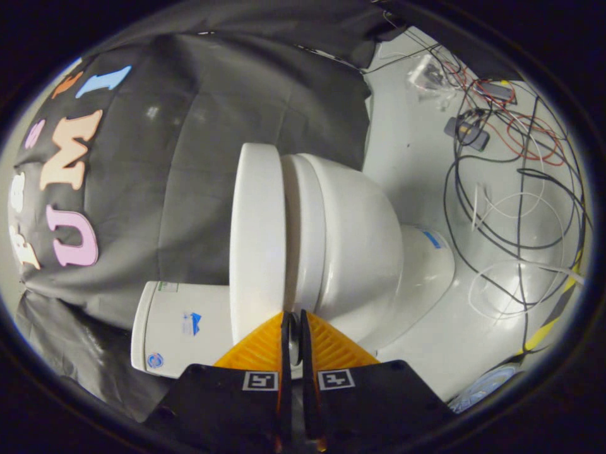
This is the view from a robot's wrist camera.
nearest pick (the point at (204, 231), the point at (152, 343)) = the point at (152, 343)
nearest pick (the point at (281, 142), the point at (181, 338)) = the point at (181, 338)
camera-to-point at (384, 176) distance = 63 centimetres
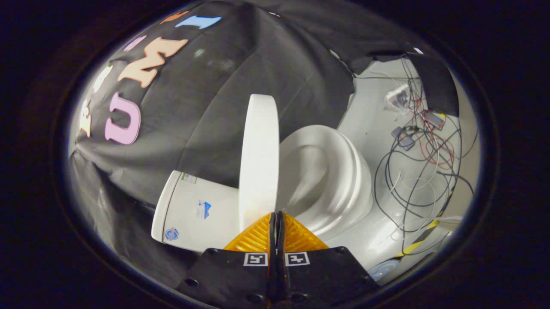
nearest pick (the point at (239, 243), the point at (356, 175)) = the point at (239, 243)
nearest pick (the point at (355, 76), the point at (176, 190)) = the point at (176, 190)
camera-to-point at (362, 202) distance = 24 centimetres
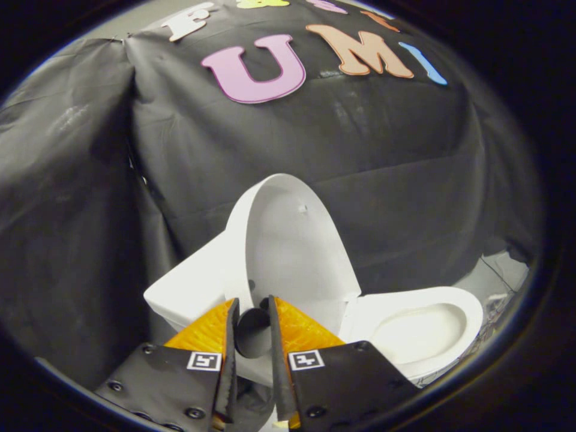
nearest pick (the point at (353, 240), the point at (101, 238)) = the point at (101, 238)
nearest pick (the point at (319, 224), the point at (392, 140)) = the point at (319, 224)
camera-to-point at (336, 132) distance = 52 centimetres
